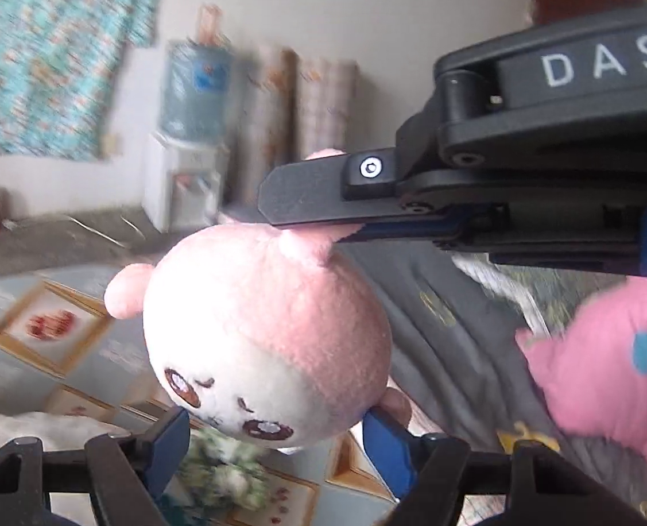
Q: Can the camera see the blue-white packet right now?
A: Nope.
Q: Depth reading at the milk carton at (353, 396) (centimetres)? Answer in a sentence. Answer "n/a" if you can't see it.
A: n/a
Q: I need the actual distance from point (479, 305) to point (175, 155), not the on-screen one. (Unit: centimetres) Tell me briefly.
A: About 128.6 centimeters, straight-line.
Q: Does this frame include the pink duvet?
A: Nope.
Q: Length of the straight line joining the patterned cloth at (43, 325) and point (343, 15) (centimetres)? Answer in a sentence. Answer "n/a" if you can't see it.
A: The distance is about 189.4 centimeters.
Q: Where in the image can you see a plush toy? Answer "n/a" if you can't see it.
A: (267, 337)
